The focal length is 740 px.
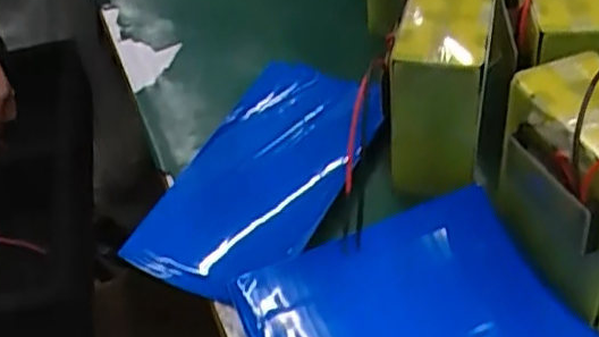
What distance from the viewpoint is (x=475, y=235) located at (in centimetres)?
58.7

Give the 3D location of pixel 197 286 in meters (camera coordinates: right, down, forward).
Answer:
(-0.084, 0.097, 0.610)

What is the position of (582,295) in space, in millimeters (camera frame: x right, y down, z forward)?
(207, 93, 532)

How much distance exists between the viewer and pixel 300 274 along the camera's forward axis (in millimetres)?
561

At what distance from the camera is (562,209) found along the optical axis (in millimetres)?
515

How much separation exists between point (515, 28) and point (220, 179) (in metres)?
0.29

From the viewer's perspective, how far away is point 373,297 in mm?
571

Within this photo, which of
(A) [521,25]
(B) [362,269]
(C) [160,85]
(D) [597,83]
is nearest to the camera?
(D) [597,83]

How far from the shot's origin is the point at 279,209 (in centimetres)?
65.7

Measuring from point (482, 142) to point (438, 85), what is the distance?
0.07 metres

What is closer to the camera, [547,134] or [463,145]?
[547,134]

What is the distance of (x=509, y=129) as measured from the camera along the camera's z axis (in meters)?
0.56

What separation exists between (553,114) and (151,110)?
1.409 ft

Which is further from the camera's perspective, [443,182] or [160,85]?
[160,85]

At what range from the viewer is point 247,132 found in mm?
696

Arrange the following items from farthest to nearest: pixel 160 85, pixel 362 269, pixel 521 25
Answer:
pixel 160 85
pixel 521 25
pixel 362 269

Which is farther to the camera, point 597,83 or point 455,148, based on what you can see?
point 455,148

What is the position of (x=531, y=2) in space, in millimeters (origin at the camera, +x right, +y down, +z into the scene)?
(199, -142, 630)

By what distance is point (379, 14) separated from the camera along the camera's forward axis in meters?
0.90

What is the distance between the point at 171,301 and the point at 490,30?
2.142ft

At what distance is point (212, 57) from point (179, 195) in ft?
0.80

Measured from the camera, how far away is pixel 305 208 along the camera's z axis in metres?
0.66

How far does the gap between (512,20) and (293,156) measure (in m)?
0.24
